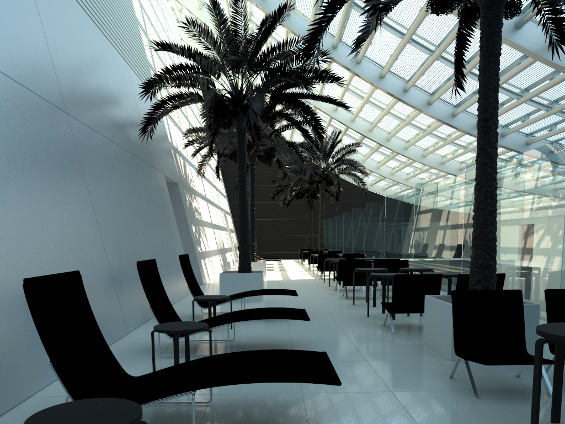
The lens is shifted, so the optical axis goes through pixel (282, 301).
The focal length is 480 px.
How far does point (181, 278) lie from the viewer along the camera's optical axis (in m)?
12.2

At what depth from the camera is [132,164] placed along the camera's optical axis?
9.92 m

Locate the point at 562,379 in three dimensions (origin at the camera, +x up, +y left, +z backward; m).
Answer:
(-0.58, -2.08, -3.57)

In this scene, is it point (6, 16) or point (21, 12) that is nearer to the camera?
point (6, 16)

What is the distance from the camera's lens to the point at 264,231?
3585cm

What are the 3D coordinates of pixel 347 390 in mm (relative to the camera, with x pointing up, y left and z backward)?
(-820, -606, -4459)

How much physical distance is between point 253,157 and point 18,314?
13.4m

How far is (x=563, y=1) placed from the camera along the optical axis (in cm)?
657

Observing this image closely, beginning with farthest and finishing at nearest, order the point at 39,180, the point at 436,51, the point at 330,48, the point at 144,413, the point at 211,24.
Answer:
the point at 211,24 → the point at 330,48 → the point at 436,51 → the point at 39,180 → the point at 144,413

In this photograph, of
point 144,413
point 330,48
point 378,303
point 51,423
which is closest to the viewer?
point 51,423

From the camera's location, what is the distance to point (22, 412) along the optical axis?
395 cm

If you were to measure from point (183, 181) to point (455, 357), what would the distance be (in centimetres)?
1280

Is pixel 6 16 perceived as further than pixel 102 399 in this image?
Yes

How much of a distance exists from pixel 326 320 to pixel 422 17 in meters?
8.91

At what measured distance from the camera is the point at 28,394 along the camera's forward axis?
14.1 feet

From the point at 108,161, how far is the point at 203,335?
3.65 meters

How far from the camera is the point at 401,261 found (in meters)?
12.0

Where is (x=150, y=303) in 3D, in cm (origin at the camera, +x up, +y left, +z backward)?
(-3, 155, -568)

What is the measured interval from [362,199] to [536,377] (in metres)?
33.8

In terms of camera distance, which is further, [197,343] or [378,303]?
[378,303]

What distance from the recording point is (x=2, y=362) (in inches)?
159

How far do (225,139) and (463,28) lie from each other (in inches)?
373

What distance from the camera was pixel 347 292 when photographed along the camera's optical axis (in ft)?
41.7
